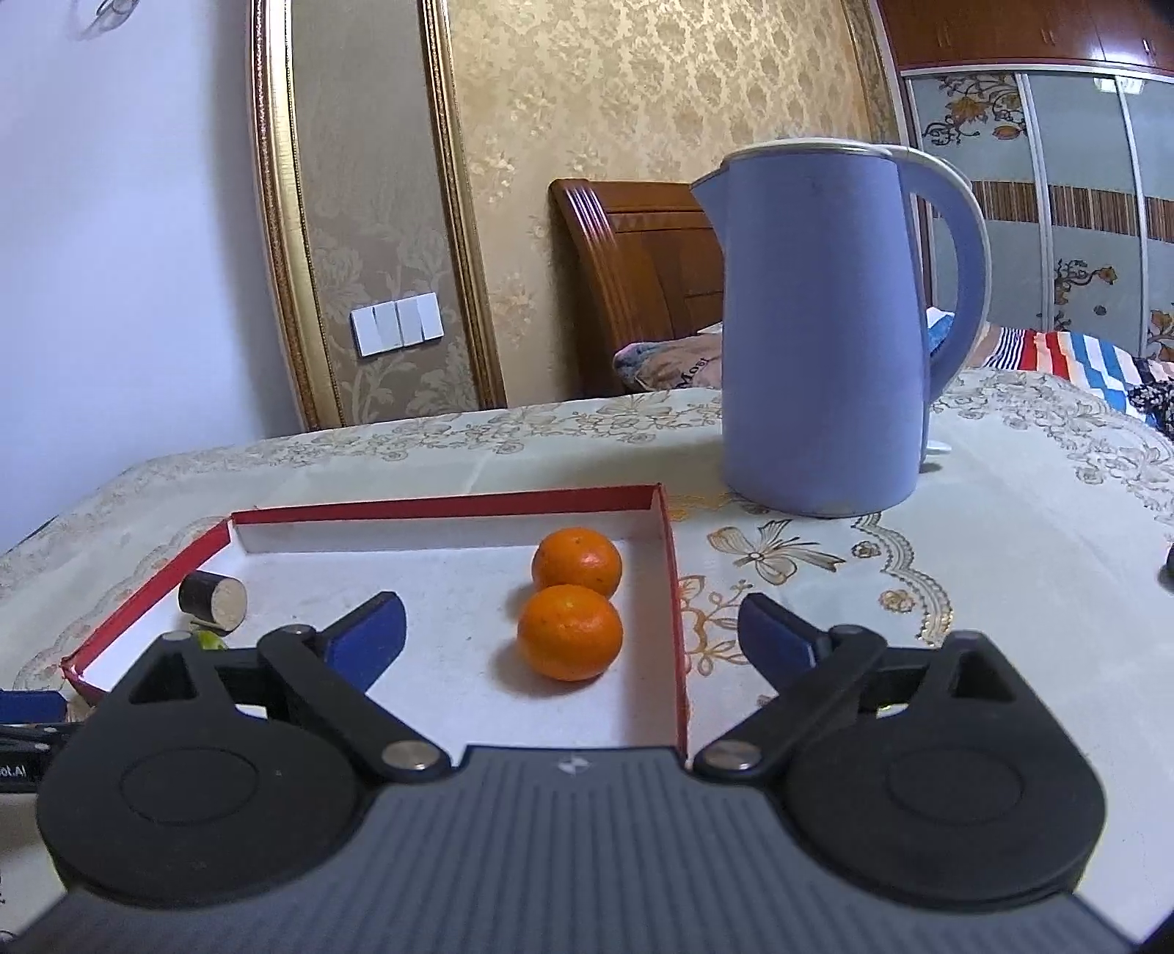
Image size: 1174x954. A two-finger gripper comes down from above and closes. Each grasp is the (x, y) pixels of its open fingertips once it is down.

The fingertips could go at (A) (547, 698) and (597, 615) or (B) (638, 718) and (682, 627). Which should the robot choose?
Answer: A

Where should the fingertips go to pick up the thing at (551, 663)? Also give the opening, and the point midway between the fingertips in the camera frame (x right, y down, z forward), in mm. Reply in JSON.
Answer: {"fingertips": [[505, 689], [633, 620]], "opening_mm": 68, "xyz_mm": [1, 83, 229]}

